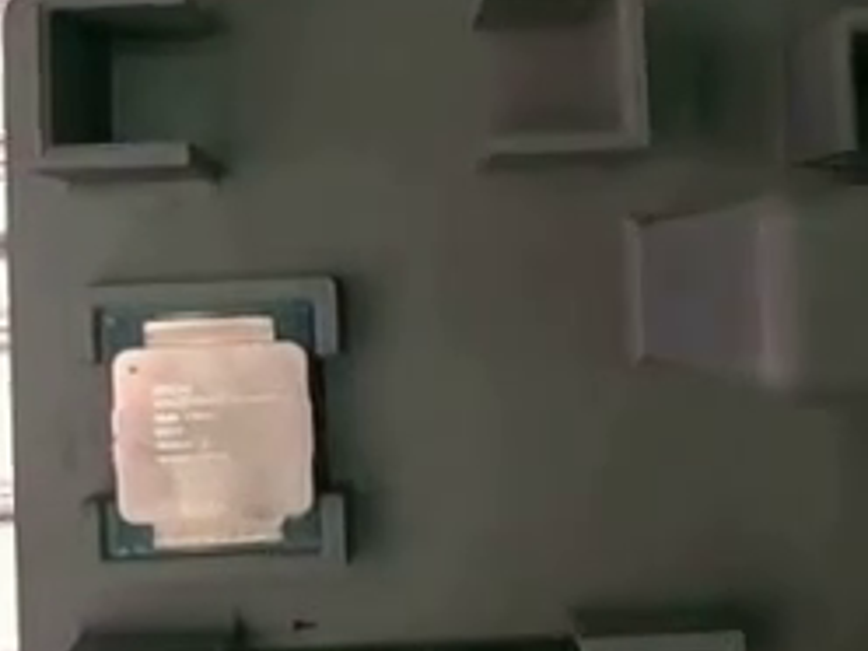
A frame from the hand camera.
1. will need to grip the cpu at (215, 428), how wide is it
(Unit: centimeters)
4.4 cm
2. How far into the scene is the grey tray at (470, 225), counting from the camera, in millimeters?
320 mm
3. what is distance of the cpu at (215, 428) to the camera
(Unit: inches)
11.8 in
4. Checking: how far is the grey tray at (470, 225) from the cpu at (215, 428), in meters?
0.073 m
